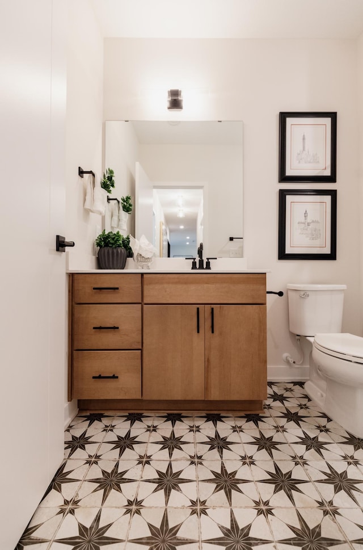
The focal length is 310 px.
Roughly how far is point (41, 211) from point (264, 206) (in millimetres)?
1759

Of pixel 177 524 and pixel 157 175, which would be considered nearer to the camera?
pixel 177 524

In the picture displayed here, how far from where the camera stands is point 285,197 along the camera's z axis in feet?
7.73

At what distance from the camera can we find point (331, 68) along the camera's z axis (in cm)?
236

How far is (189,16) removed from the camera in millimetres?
2150

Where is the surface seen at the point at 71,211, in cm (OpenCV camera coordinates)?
(-63, -36, 175)

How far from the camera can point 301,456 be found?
1378 millimetres

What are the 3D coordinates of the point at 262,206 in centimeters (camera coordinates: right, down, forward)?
(63, -53, 238)

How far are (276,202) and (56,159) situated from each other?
171 centimetres

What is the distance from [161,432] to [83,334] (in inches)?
26.9

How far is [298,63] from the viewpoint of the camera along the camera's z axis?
2.36 meters

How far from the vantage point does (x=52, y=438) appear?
1183mm

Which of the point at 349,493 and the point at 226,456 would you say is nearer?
the point at 349,493

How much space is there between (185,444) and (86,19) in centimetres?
261

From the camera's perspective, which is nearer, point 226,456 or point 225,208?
point 226,456

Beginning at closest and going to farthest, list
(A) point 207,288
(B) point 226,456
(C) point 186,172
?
(B) point 226,456 → (A) point 207,288 → (C) point 186,172

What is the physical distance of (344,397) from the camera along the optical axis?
160cm

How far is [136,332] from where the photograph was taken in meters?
1.76

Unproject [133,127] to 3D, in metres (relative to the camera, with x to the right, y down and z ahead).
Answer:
(-0.37, -1.13, 2.35)

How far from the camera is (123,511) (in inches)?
41.7

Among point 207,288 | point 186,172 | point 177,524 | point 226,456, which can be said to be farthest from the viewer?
point 186,172

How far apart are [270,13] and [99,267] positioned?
84.2 inches

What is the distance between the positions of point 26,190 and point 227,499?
1271 millimetres
